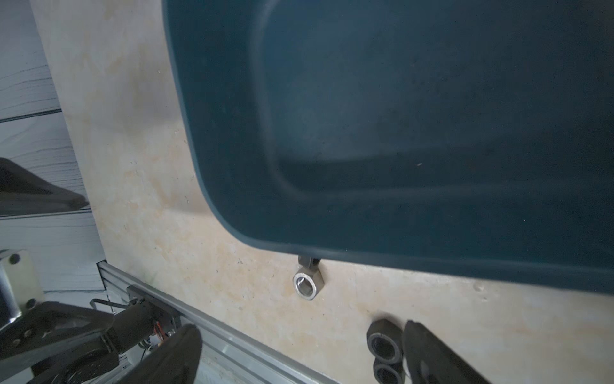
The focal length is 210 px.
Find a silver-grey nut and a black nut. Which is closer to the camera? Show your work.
Silver-grey nut: pixel (308, 280), depth: about 19.3 cm
Black nut: pixel (384, 335), depth: about 15.4 cm
Compare the depths: 15.4 < 19.3
Answer: black nut
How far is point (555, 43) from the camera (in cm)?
8.9
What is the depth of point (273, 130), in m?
0.171
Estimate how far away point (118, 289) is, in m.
0.508
